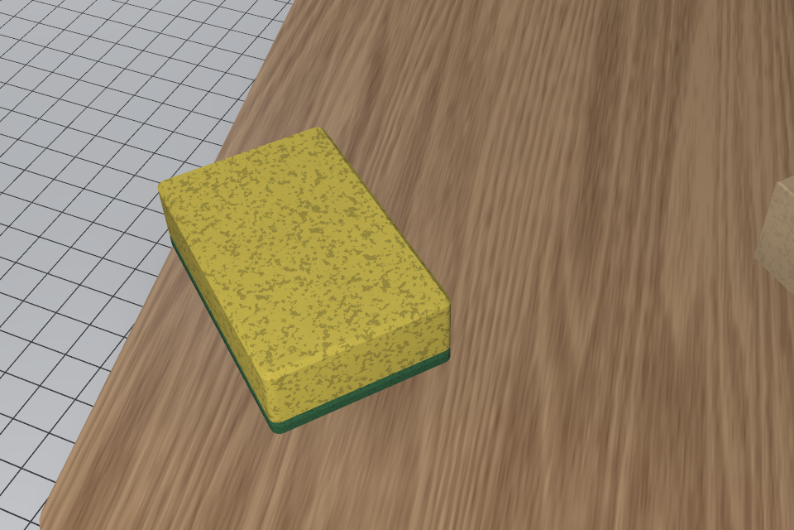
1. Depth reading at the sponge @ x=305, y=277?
around 404 mm
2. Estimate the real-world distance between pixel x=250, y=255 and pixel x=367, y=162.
around 105 mm
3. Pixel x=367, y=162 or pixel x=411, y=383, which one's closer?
pixel x=411, y=383
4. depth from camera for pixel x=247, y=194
around 436 mm
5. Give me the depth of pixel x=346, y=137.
around 511 mm
